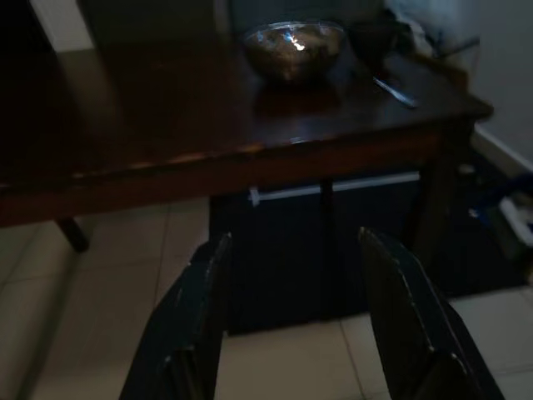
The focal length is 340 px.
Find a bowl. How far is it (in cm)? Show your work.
Position in the image: (295, 52)
Edges: (245, 52), (339, 52)
Span in pixels = 339 − 245 = 94 px
Real span ≈ 14.7 cm
Distance from the camera = focal length × real span / span in pixels = 340 × 14.7 / 94 = 53.2 cm
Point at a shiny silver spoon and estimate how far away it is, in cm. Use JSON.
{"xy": [411, 103], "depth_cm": 47.4}
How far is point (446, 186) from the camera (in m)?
0.52
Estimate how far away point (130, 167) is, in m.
0.40
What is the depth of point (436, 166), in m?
0.49
